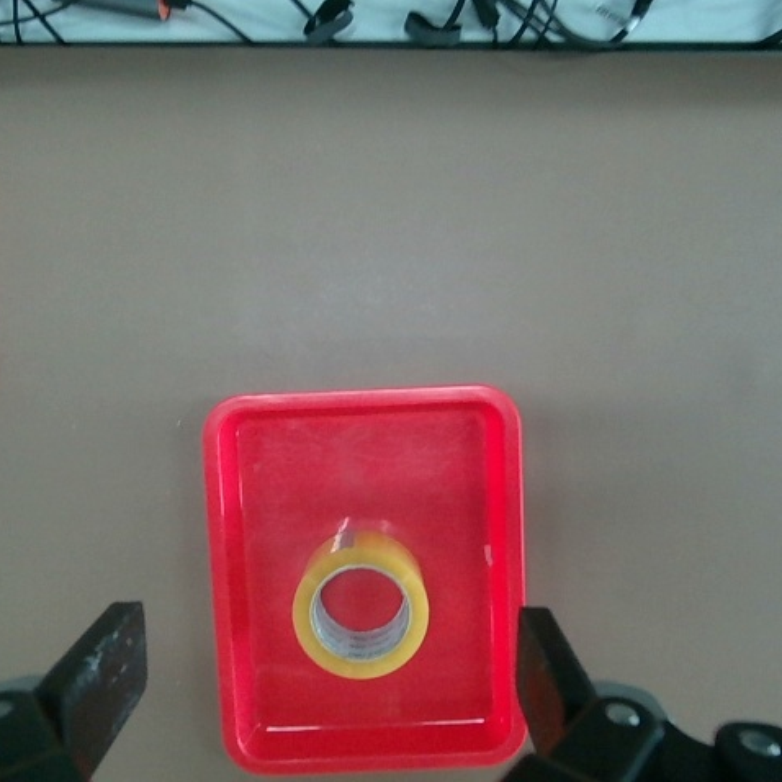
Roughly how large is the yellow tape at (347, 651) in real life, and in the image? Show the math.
Actual span ≈ 11.7 cm
Edge pixels: (360, 532), (360, 678)
Apparent span = 678 − 532 = 146 px
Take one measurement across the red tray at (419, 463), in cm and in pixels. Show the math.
Actual span ≈ 26.4 cm
Edge pixels: (213, 587), (522, 573)
Apparent span = √((522 − 213)² + (587 − 573)²) = 309 px
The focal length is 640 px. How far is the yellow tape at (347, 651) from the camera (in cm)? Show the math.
Depth = focal length × actual span / apparent span = 640 × 11.7 / 146 = 51.3 cm
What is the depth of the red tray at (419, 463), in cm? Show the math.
Depth = focal length × actual span / apparent span = 640 × 26.4 / 309 = 54.7 cm
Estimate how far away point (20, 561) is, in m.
0.565
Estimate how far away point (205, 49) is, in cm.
53.7
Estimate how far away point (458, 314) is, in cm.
55.0
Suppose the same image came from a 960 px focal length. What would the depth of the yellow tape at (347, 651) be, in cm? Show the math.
Depth = focal length × actual span / apparent span = 960 × 11.7 / 146 = 76.9 cm
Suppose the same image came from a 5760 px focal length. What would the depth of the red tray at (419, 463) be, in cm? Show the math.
Depth = focal length × actual span / apparent span = 5760 × 26.4 / 309 = 492.1 cm
